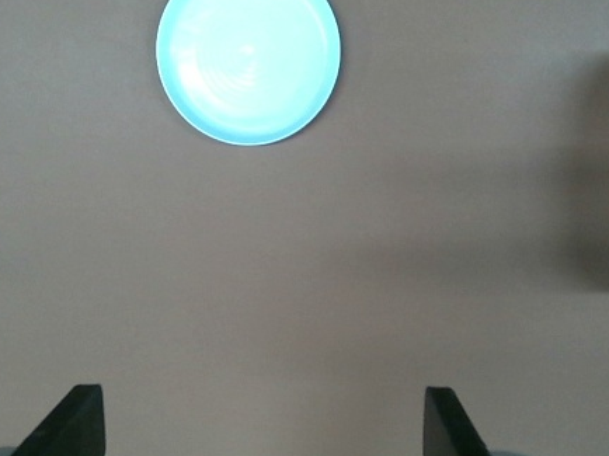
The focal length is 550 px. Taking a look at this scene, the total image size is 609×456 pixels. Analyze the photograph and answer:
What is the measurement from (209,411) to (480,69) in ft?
1.599

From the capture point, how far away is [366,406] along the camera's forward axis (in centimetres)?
63.9

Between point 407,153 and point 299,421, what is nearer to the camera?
point 407,153

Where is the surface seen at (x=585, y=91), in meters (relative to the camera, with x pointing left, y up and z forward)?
(-0.292, 0.142, 0.561)

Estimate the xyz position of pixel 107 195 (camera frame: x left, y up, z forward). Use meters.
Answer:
(0.215, 0.035, 0.589)

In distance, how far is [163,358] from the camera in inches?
24.78

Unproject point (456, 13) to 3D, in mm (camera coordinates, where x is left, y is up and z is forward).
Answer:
(-154, 218, 546)

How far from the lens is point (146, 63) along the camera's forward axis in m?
0.559

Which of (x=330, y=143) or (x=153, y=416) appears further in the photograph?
(x=153, y=416)

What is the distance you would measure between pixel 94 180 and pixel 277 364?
28.9 centimetres

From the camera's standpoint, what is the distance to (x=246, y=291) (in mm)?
611

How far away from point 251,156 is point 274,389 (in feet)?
0.887

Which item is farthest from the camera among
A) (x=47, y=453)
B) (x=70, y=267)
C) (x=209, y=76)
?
(x=70, y=267)

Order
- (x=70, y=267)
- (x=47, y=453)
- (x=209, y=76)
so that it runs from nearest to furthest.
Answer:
1. (x=47, y=453)
2. (x=209, y=76)
3. (x=70, y=267)

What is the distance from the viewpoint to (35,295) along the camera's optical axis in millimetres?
615

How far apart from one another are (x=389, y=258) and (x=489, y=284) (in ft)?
0.376

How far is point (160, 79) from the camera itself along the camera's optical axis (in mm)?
563

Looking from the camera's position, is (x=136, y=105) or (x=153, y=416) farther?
(x=153, y=416)

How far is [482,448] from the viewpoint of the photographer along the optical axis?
0.120 meters

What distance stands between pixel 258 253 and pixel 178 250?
0.291 ft

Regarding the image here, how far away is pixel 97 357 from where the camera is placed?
630 mm

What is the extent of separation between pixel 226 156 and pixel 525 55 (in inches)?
12.88

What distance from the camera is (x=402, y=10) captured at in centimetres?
54.6
